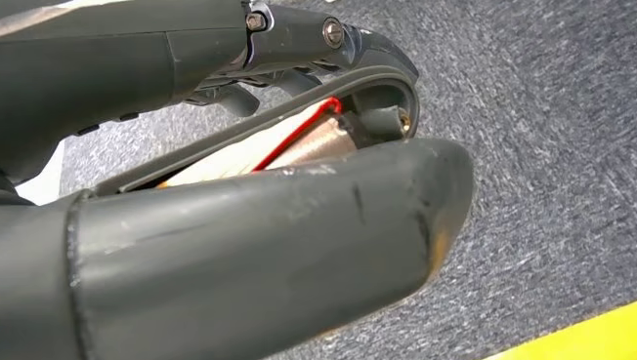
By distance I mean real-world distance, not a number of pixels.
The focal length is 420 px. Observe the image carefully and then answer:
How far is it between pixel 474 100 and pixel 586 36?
0.18 m

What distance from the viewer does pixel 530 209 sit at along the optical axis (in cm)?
62.3

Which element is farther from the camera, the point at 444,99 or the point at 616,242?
the point at 444,99

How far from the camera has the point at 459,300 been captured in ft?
2.10

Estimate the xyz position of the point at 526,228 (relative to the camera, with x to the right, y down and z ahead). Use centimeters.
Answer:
(30.0, 7.1, 61.8)

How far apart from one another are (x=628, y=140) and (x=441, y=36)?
0.37 metres

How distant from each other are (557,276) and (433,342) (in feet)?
0.66

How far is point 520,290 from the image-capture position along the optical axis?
1.956 ft

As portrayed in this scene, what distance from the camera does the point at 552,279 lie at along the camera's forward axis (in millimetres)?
579

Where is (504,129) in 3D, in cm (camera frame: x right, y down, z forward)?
(29.8, -8.1, 68.4)

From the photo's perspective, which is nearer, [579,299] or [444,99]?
[579,299]

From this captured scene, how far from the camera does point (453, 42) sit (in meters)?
0.80

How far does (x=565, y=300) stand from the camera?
0.56 meters

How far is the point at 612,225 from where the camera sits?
560mm

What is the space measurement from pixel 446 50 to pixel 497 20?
9.6 cm

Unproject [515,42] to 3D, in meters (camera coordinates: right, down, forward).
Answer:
(0.333, -0.233, 0.723)

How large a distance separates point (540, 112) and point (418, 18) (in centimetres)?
33.7

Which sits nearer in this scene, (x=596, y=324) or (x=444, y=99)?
(x=596, y=324)

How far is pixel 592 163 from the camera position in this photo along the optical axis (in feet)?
1.95

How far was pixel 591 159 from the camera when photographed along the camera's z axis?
1.963 ft

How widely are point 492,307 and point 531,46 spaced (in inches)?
16.79
